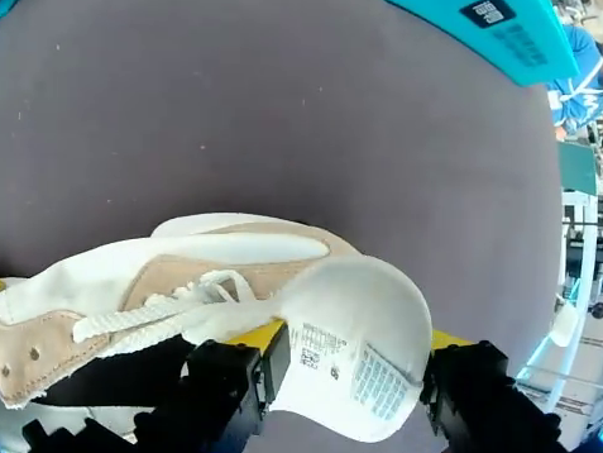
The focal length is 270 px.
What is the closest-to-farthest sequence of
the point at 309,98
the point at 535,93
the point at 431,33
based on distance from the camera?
the point at 309,98 < the point at 431,33 < the point at 535,93

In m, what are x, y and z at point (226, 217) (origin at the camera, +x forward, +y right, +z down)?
(0.140, -0.041, -0.005)

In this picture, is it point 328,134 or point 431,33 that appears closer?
point 328,134

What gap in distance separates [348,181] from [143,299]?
0.153m

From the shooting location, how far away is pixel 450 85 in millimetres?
234

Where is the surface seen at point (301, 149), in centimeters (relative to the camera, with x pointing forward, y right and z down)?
(17.3, -0.1, -5.1)

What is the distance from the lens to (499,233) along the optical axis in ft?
0.937

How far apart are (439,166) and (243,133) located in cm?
18.3

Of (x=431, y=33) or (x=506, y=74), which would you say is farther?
(x=506, y=74)

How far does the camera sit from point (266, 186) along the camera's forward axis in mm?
165

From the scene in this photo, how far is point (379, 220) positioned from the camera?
20.1 cm

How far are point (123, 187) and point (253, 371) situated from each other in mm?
126

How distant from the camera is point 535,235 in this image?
0.354 m

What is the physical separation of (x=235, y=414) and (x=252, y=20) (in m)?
0.220

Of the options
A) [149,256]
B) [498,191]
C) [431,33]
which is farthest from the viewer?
[498,191]

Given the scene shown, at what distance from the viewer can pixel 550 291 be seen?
440 millimetres

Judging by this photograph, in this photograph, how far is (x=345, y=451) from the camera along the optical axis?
7.86 inches

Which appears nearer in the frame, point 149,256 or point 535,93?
point 149,256

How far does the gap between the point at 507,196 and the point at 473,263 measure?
13.1 cm

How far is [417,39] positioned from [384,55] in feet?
0.218

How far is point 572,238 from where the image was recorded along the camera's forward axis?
1.854 meters

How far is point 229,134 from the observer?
154 millimetres

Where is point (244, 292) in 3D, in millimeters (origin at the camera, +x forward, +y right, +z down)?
(127, -29, 32)
